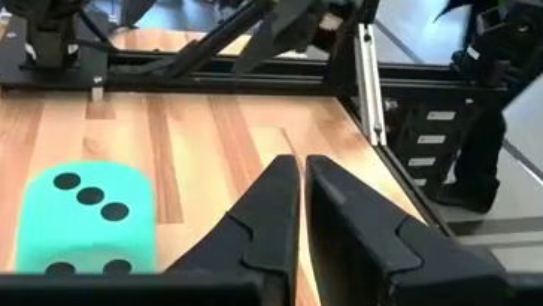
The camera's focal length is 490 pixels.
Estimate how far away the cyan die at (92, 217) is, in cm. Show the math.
True size ≈ 7.8 cm
Opposite edges: (21, 217), (154, 217)
Size in the image = 154 - 21 = 133 px
Depth = focal length × true size / size in the image = 490 × 7.8 / 133 = 28.7 cm
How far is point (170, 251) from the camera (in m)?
0.384
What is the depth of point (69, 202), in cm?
30.3
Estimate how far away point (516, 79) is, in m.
0.720
